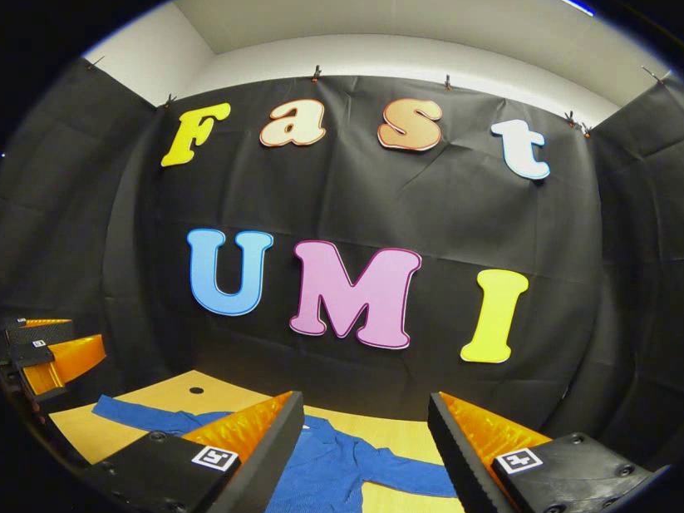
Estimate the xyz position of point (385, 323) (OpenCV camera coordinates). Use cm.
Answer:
(11.9, 21.0, 71.1)

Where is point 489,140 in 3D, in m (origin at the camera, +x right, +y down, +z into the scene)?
(0.482, -0.461, 0.718)

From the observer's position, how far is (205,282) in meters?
0.82

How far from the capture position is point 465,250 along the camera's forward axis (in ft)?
2.26

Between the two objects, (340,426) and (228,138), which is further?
(228,138)

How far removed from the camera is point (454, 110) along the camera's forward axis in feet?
2.48

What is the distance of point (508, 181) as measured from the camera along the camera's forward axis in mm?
688

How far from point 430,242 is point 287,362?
614 millimetres

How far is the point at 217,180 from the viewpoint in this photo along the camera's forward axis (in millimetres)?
823

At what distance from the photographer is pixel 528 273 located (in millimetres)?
649

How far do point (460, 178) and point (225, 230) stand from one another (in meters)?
0.76

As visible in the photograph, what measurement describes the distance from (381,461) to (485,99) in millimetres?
1391

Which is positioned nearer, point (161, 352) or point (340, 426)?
point (340, 426)

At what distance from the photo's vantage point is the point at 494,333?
647 millimetres

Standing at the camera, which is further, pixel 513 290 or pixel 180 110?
pixel 180 110

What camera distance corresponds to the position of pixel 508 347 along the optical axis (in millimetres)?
635

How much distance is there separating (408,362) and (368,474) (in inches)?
15.32

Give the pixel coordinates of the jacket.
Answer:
[322,495]
